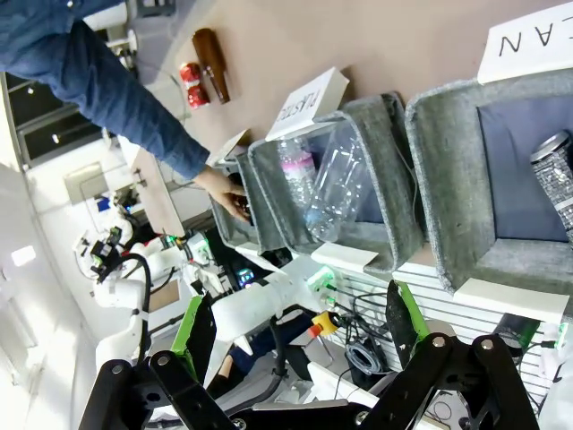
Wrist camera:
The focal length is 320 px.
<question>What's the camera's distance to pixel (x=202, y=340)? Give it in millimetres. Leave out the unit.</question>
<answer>125</answer>
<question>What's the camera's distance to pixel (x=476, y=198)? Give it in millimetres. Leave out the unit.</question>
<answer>338</answer>
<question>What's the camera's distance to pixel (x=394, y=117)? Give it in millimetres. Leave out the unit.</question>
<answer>388</answer>
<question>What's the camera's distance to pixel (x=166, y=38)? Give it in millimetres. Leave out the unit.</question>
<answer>3077</answer>
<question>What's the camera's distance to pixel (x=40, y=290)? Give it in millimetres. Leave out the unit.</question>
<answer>3443</answer>
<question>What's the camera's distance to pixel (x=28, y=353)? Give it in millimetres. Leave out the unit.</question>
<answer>2234</answer>
